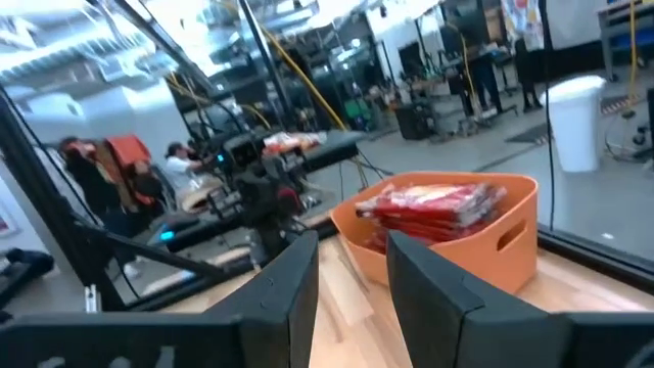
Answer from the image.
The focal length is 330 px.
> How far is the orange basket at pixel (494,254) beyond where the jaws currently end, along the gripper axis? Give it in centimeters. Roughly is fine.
21cm
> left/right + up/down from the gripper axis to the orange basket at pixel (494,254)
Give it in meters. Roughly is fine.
0.17m to the right, 0.14m down
